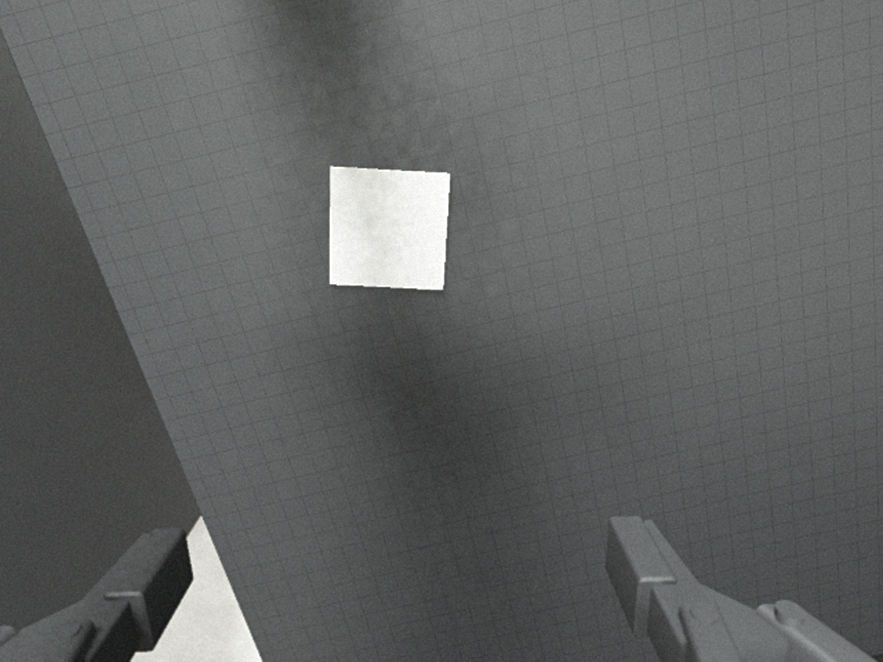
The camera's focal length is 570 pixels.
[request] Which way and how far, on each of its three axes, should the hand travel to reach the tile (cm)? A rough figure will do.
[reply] 2 centimeters to the left / 4 centimeters up / 27 centimeters forward
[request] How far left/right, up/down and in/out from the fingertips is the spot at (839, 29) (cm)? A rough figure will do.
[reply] 26 centimeters to the right / 16 centimeters up / 28 centimeters forward
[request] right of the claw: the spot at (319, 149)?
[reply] no
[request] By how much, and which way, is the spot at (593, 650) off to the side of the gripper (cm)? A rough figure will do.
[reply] 14 centimeters to the right
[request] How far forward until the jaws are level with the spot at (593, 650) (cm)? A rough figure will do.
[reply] 27 centimeters
